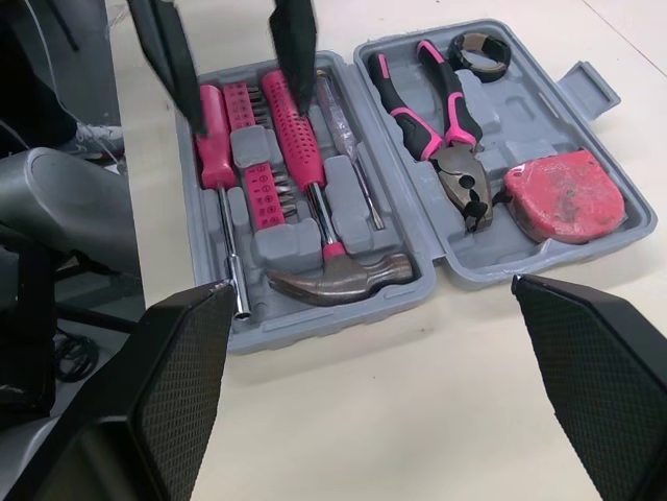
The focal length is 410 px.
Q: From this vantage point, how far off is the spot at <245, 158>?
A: The spot at <245, 158> sits about 253 millimetres away.
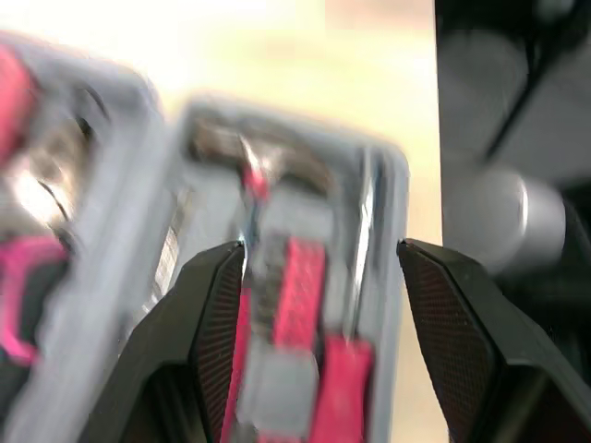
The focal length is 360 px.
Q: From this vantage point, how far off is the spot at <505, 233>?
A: The spot at <505, 233> sits about 274 millimetres away.
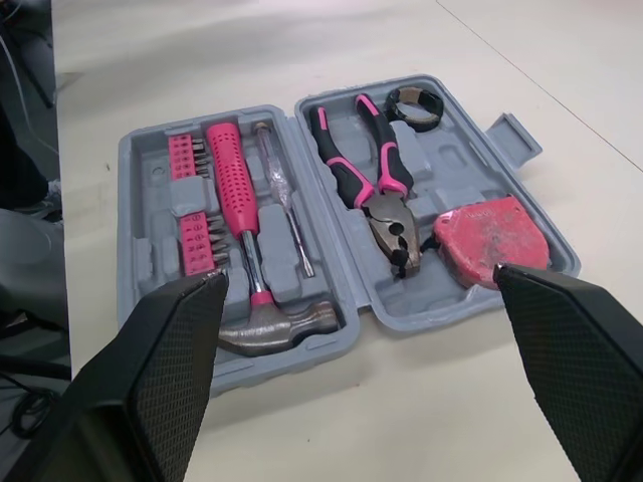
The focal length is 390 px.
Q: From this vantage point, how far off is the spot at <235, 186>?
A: The spot at <235, 186> sits about 256 millimetres away.
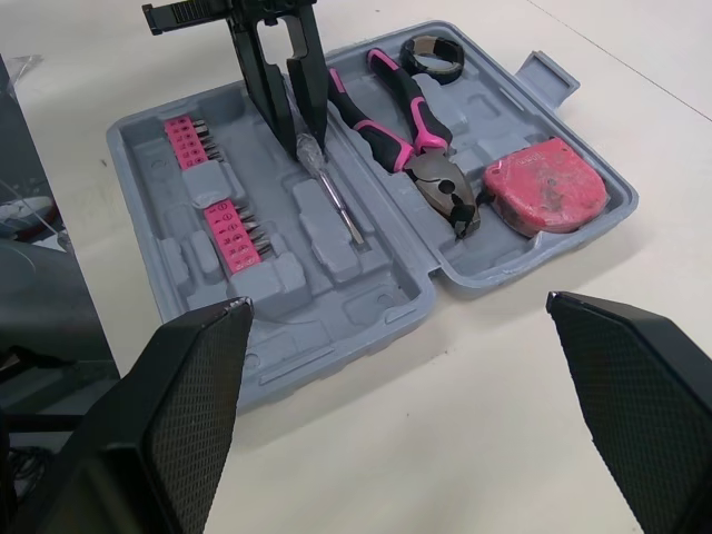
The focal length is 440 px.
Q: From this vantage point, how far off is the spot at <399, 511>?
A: The spot at <399, 511> sits about 177 millimetres away.
